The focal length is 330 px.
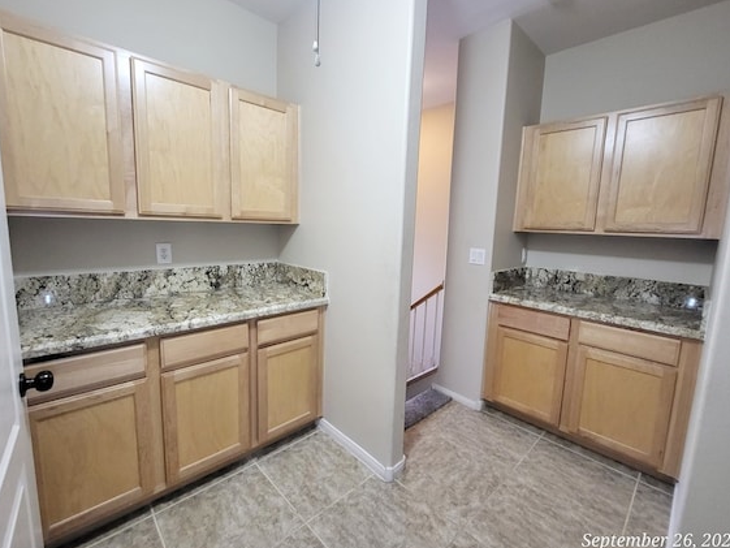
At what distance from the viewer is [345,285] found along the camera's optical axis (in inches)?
75.7

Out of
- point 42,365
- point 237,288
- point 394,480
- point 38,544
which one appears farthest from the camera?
point 237,288

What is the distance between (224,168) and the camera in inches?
72.4

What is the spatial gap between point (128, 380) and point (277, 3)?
227 centimetres

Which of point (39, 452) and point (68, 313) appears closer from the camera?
point (39, 452)

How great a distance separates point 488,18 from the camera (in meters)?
2.14

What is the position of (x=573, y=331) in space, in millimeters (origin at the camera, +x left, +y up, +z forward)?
(-1279, -354, 2016)

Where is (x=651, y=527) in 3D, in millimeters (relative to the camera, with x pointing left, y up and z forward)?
(-1333, -1183, 1525)

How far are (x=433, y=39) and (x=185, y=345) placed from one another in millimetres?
2614

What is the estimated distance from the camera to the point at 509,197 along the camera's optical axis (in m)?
2.38

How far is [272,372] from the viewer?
1.87 m

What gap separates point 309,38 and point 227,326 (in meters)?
1.78

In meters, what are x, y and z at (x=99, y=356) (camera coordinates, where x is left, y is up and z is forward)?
(1.05, -0.33, 1.29)

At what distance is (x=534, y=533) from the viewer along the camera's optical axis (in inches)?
58.1

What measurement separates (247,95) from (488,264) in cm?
188

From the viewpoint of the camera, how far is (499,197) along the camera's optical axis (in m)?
2.28

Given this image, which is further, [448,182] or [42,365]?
[448,182]

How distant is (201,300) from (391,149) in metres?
1.34

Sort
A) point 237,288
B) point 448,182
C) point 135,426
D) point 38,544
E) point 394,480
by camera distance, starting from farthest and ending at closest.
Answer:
1. point 448,182
2. point 237,288
3. point 394,480
4. point 135,426
5. point 38,544

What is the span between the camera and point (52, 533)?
127cm

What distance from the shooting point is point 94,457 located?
134 cm

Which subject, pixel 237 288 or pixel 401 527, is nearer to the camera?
pixel 401 527

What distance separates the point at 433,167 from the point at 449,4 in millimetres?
1933
